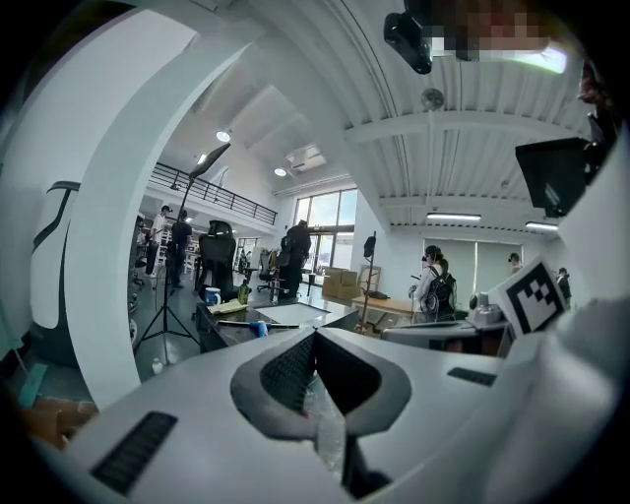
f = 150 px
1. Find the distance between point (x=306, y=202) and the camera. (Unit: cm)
712.8cm.
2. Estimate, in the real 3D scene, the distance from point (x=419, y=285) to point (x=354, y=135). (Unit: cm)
191.0cm.
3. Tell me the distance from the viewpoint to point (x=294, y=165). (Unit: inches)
207.9in.
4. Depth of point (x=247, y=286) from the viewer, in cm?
82.9cm.
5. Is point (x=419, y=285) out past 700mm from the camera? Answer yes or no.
Yes.
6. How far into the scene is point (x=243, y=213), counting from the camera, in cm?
645.2cm.
